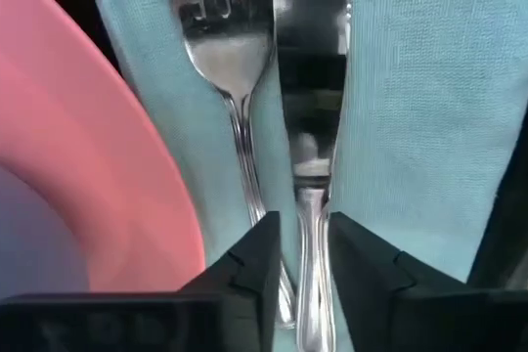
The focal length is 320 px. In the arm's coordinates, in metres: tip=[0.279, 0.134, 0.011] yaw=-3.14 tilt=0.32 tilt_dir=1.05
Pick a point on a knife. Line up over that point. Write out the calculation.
Knife: pixel (307, 186)
Going straight down, the gripper lands at: (313, 225)
Error right in the picture ≈ -0.003 m
Error up in the picture ≈ 0.016 m
Picture right, in the arm's axes = (cos(yaw), sin(yaw)) = (cos(-3.14), sin(-3.14)) = (-1.000, -0.002)
Picture up, in the arm's axes = (-sin(yaw), cos(yaw)) = (0.002, -1.000)
Move = error right * picture right + error up * picture up = -0.003 * (-1.000, -0.002) + 0.016 * (0.002, -1.000) = (0.003, -0.016) m
Target = tip + move = (0.279, 0.134) + (0.003, -0.016) = (0.282, 0.118) m
Distance to move = sqrt(0.003^2 + (-0.016)^2) = 0.016 m
Lined up already (within 0.02 m)? 0.016 < 0.02, so yes
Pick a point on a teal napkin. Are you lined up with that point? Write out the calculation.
Teal napkin: pixel (429, 127)
Going straight down, the gripper lands at: (313, 225)
Error right in the picture ≈ 0.032 m
Error up in the picture ≈ 0.035 m
Picture right, in the arm's axes = (cos(yaw), sin(yaw)) = (cos(-3.14), sin(-3.14)) = (-1.000, -0.002)
Picture up, in the arm's axes = (-sin(yaw), cos(yaw)) = (0.002, -1.000)
Move = error right * picture right + error up * picture up = 0.032 * (-1.000, -0.002) + 0.035 * (0.002, -1.000) = (-0.032, -0.035) m
Target = tip + move = (0.279, 0.134) + (-0.032, -0.035) = (0.247, 0.099) m
Distance to move = sqrt((-0.032)^2 + (-0.035)^2) = 0.047 m
Lined up (within 0.02 m)? 0.047 >= 0.02, so no
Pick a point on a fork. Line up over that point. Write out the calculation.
Fork: pixel (225, 59)
Going straight down, the gripper lands at: (313, 225)
Error right in the picture ≈ -0.026 m
Error up in the picture ≈ 0.055 m
Picture right, in the arm's axes = (cos(yaw), sin(yaw)) = (cos(-3.14), sin(-3.14)) = (-1.000, -0.002)
Picture up, in the arm's axes = (-sin(yaw), cos(yaw)) = (0.002, -1.000)
Move = error right * picture right + error up * picture up = -0.026 * (-1.000, -0.002) + 0.055 * (0.002, -1.000) = (0.026, -0.055) m
Target = tip + move = (0.279, 0.134) + (0.026, -0.055) = (0.305, 0.079) m
Distance to move = sqrt(0.026^2 + (-0.055)^2) = 0.061 m
Lined up already (within 0.02 m)? 0.061 >= 0.02, so no
